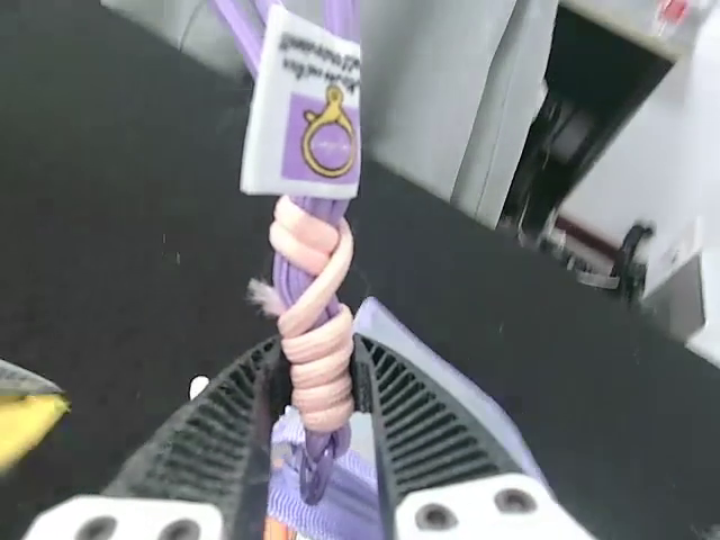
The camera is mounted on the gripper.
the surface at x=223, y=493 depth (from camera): 8 cm.
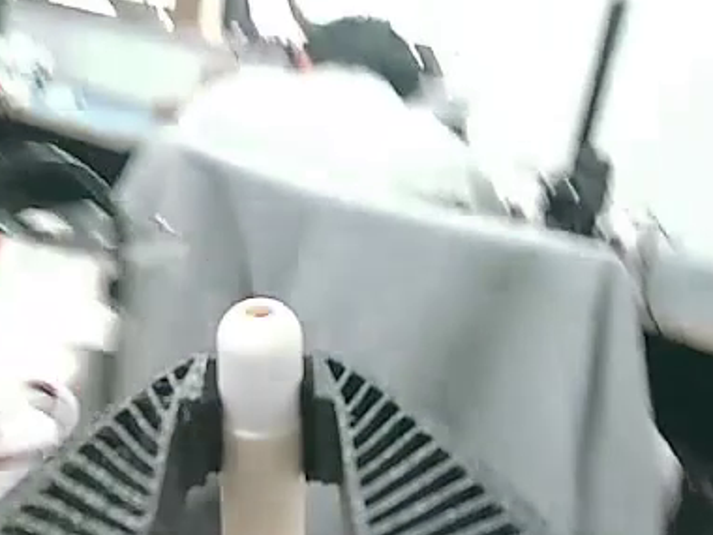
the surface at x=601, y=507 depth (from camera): 61 cm.
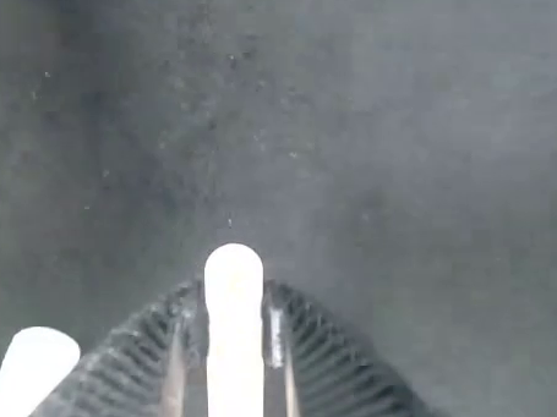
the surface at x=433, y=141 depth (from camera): 16 cm.
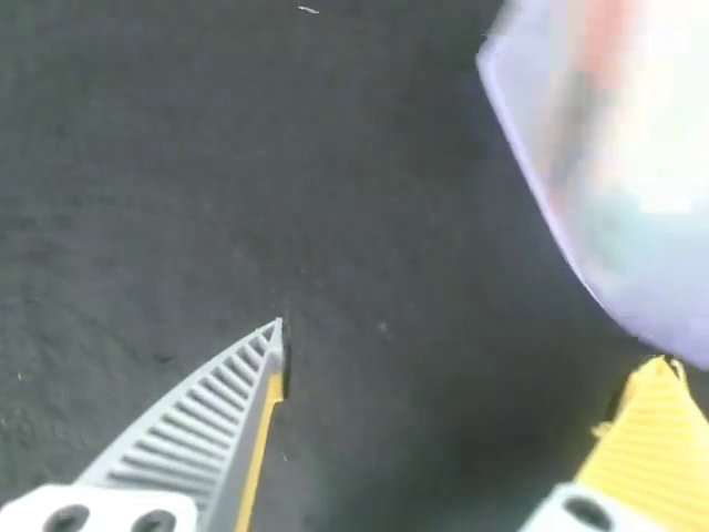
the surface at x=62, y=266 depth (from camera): 23 cm.
